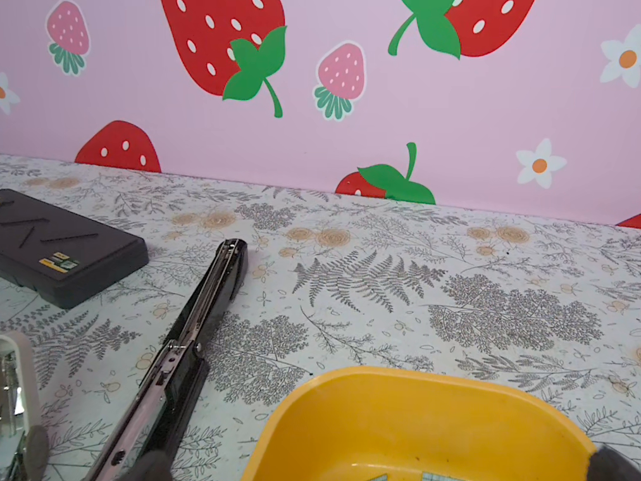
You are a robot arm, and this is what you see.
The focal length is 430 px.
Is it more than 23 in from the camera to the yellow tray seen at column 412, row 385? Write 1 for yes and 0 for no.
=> 0
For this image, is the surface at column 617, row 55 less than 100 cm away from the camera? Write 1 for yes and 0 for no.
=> 1
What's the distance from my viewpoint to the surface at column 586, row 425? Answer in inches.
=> 10.7 in
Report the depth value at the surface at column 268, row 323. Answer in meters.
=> 0.382 m
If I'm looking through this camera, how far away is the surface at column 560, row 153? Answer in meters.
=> 0.515 m
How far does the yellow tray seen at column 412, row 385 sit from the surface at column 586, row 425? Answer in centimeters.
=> 14.3 cm
